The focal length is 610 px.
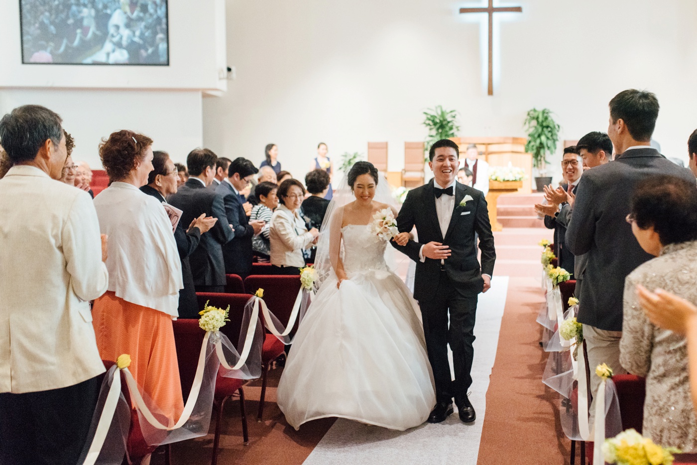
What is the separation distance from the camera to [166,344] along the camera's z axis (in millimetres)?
2855

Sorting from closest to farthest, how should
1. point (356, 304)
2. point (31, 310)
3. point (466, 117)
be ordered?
point (31, 310) < point (356, 304) < point (466, 117)

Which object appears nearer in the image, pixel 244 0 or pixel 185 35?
pixel 185 35

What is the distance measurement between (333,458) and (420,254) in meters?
1.28

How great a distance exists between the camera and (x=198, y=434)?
2.83 meters

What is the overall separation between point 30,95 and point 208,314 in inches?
453

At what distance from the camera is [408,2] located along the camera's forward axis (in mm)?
14312

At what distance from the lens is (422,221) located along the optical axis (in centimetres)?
382

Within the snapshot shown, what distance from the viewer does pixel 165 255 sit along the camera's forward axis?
9.25 feet

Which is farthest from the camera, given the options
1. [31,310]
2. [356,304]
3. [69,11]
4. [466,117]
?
[466,117]

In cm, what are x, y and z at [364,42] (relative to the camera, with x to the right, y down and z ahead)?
(38, -448, 1447)

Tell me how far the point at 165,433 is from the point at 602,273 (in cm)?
205

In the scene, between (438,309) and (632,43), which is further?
(632,43)

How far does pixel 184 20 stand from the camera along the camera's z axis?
12141mm

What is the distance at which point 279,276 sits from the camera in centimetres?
441

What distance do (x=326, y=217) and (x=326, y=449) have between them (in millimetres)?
1600

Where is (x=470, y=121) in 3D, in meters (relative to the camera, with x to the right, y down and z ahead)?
(2.84, -2.58, 14.28)

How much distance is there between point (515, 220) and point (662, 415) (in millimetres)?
9668

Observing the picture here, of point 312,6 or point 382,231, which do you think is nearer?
point 382,231

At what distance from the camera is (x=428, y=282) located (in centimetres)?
373

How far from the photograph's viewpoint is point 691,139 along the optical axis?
11.0ft

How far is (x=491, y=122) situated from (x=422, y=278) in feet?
36.8

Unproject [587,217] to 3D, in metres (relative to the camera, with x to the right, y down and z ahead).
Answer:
(1.08, -0.07, 2.76)
